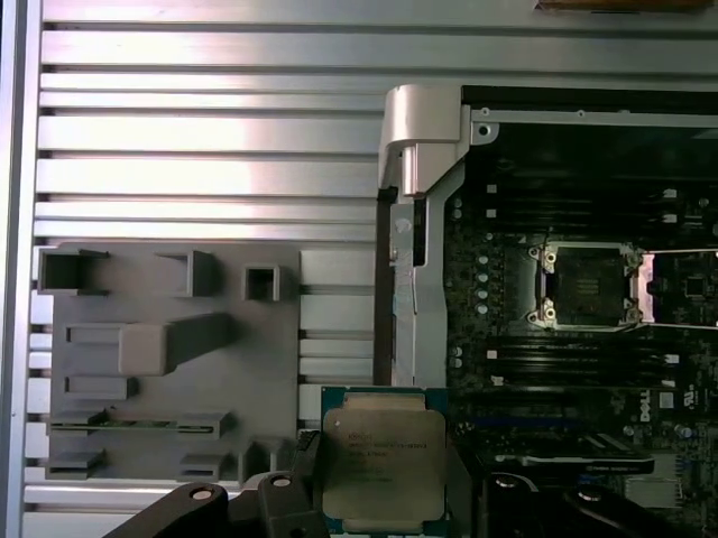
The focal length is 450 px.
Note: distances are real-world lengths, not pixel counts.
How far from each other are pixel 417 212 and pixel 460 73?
0.741 feet

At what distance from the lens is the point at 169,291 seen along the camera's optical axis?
1.264 ft

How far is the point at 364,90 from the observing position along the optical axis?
0.401 meters

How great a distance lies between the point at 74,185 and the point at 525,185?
401 millimetres

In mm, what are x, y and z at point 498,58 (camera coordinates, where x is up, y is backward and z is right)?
(197, -401, 128)

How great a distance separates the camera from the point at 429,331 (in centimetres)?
22.5

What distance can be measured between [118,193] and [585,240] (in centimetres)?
41.3

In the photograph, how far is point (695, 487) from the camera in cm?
36.8

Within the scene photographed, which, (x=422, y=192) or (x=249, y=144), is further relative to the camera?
(x=249, y=144)

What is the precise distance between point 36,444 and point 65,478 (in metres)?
0.058

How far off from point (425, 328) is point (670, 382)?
257 mm

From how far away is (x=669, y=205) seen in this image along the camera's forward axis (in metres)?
0.363

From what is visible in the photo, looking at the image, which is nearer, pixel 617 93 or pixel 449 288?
pixel 617 93

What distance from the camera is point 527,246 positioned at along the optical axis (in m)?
0.375

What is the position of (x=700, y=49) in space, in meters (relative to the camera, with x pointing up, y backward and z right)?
(0.205, -0.401, 0.312)

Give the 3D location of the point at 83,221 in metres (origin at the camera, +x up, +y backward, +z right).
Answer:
(0.049, -0.401, -0.249)

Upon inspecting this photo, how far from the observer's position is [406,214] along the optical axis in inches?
9.54

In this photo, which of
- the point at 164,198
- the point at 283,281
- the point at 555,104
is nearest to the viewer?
the point at 555,104

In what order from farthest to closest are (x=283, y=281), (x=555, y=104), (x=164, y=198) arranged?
(x=164, y=198), (x=283, y=281), (x=555, y=104)

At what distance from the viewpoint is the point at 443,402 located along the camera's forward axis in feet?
0.550

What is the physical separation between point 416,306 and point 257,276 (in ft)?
0.595

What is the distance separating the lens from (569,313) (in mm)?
372
